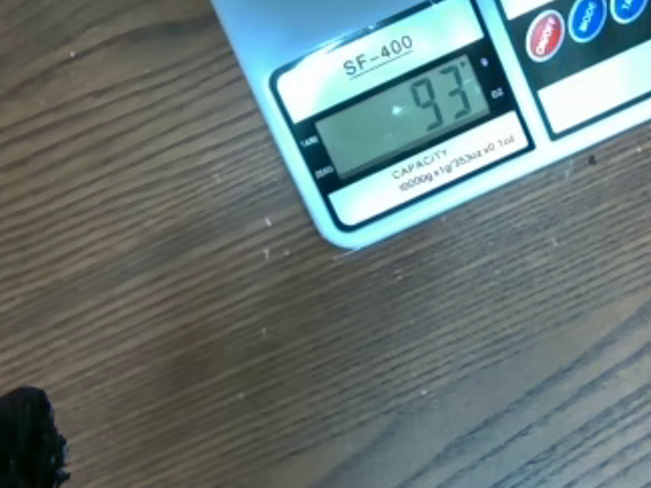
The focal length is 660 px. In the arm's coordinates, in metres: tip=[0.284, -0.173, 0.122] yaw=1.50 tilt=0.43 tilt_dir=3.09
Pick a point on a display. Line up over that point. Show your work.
Display: at (418, 111)
Where the gripper would land: (377, 285)
Offset right in the picture ≈ 0.012 m
Offset up in the picture ≈ 0.058 m
Picture right, in the arm's axes = (cos(yaw), sin(yaw)) = (cos(1.50), sin(1.50)) = (0.071, 0.997)
Picture up, in the arm's axes = (-sin(yaw), cos(yaw)) = (-0.997, 0.071)
Move = offset right * picture right + offset up * picture up = 0.012 * (0.071, 0.997) + 0.058 * (-0.997, 0.071) = (-0.057, 0.016) m
Target = tip + move = (0.284, -0.173) + (-0.057, 0.016) = (0.227, -0.157) m
Distance to move = sqrt((-0.057)^2 + 0.016^2) = 0.059 m
Lined up before the move (within 0.02 m)? 0.059 >= 0.02, so no
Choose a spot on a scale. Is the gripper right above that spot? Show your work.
Scale: at (459, 51)
Where the gripper would land: (377, 285)
Offset right in the picture ≈ 0.025 m
Offset up in the picture ≈ 0.077 m
Picture right, in the arm's axes = (cos(yaw), sin(yaw)) = (cos(1.50), sin(1.50)) = (0.071, 0.997)
Picture up, in the arm's axes = (-sin(yaw), cos(yaw)) = (-0.997, 0.071)
Move = offset right * picture right + offset up * picture up = 0.025 * (0.071, 0.997) + 0.077 * (-0.997, 0.071) = (-0.075, 0.030) m
Target = tip + move = (0.284, -0.173) + (-0.075, 0.030) = (0.209, -0.143) m
Distance to move = sqrt((-0.075)^2 + 0.030^2) = 0.081 m
Lined up (within 0.02 m)? 0.081 >= 0.02, so no
